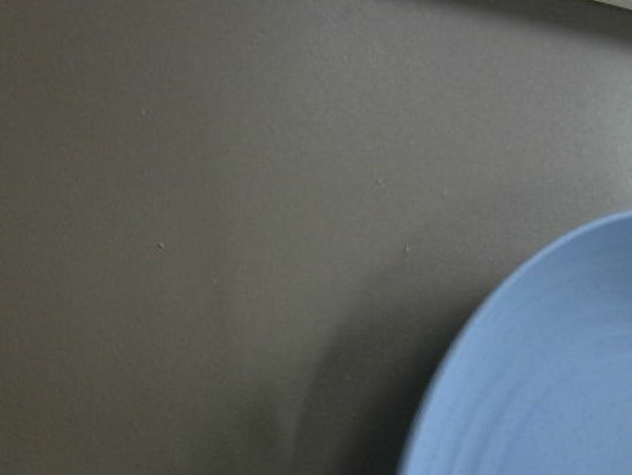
Operator: dist the plate seen at (627, 435) to the spot at pixel (613, 265)? Measure in cm.
Robot: 5.9
Operator: The plate seen at (627, 435) — depth? Measure in cm.
Robot: 21.6
Operator: how far away is the spot at pixel (555, 339) from the camera in this shot
Measure in cm.
Robot: 21.1
Operator: Please report the distance between the lens and the spot at pixel (496, 101). Measure in cm.
Robot: 22.9
Operator: Need depth of the spot at pixel (600, 325) from the camera. Measure in cm.
Robot: 21.9
Operator: Are the camera and the spot at pixel (100, 149) separated by more than 30 centimeters? (Y/N)
Robot: N
